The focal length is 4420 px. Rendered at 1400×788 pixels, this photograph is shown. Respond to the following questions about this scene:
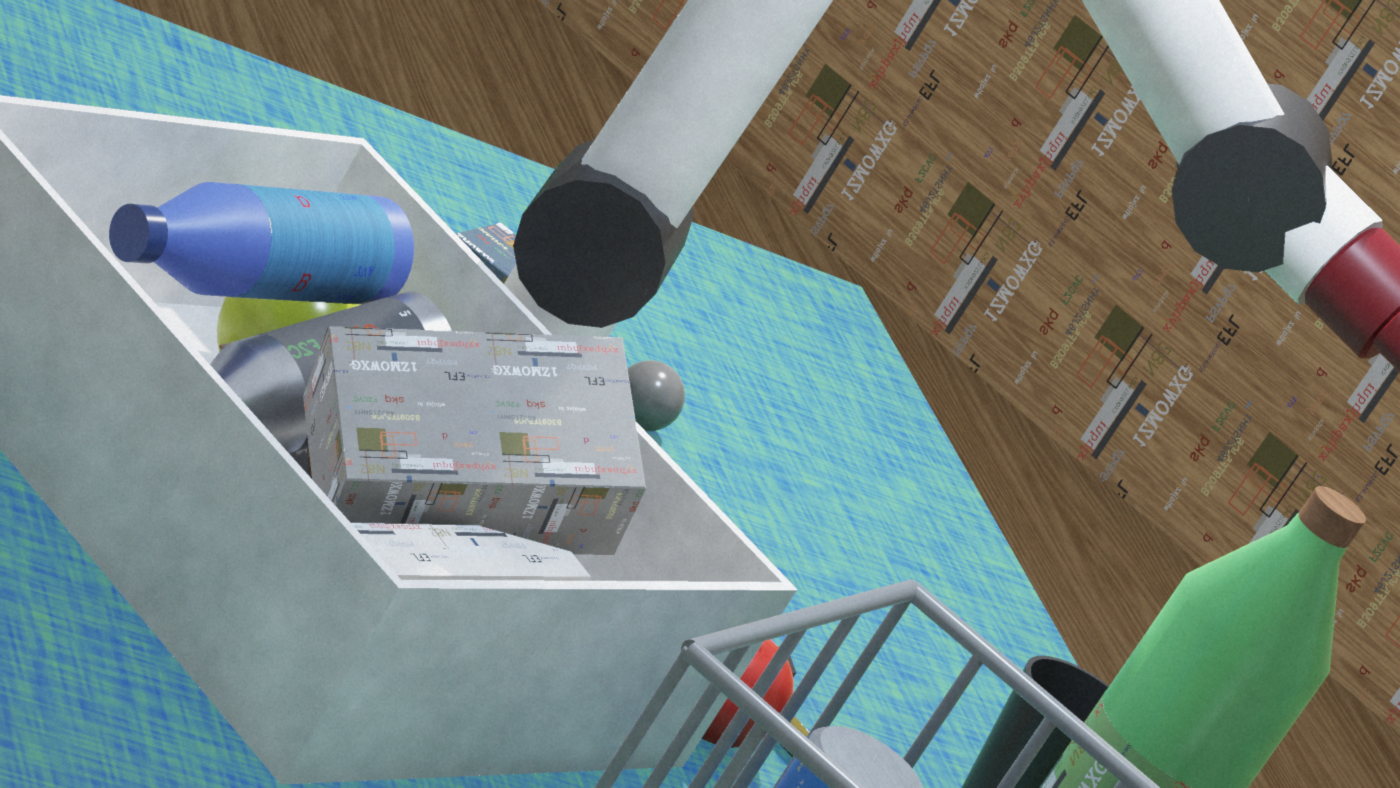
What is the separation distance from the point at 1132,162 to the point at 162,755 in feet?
12.360

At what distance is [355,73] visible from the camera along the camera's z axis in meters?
5.584

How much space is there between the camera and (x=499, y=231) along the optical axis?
2622 millimetres

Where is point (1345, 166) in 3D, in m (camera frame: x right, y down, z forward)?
(0.810, -0.285, 5.551)

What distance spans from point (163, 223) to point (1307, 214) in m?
0.634

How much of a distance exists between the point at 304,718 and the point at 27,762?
149 mm

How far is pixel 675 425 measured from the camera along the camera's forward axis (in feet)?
8.859

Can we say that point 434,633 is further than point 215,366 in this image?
No

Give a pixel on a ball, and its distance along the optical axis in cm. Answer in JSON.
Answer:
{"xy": [655, 394], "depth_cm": 263.9}

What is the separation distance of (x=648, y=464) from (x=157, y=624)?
0.313 metres

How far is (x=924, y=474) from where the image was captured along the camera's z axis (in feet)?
9.335

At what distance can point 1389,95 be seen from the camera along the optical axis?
551.4 cm

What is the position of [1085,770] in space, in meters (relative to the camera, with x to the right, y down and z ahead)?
(0.197, 0.193, 2.263)

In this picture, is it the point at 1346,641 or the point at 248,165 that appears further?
the point at 1346,641

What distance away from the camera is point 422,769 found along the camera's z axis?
85.18 inches

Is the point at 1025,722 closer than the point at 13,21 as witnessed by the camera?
Yes

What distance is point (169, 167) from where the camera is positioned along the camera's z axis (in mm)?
2389

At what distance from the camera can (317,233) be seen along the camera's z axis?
7.577ft
